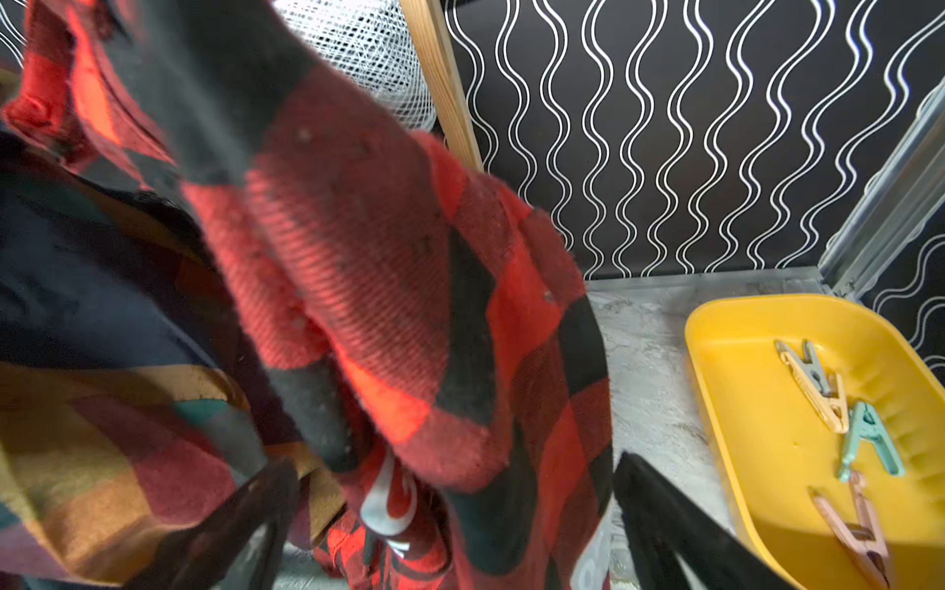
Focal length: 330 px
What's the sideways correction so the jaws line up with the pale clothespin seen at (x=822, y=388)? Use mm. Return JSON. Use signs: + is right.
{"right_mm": 365}
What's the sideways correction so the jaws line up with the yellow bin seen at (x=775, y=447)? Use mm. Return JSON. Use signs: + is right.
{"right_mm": 306}
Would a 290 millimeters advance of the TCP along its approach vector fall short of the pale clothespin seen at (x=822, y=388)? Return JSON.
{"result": false}
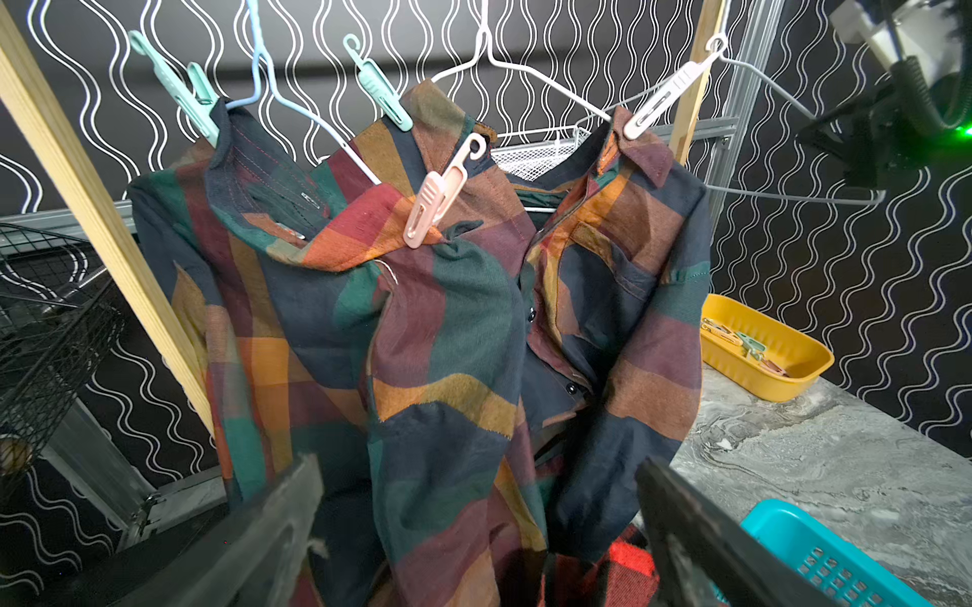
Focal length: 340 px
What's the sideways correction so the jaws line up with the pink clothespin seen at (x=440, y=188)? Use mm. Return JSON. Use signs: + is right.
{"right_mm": -21}
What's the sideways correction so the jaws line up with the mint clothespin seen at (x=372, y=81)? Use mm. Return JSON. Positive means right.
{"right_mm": -84}
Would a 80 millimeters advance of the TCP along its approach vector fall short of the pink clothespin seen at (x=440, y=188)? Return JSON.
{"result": true}
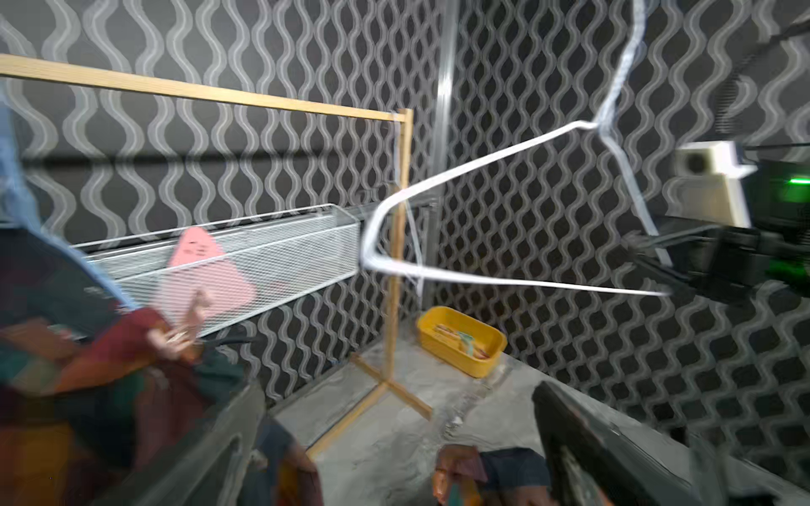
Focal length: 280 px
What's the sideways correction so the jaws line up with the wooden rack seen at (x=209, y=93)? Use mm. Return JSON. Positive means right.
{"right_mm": -183}
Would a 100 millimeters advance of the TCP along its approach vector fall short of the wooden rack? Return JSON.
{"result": true}
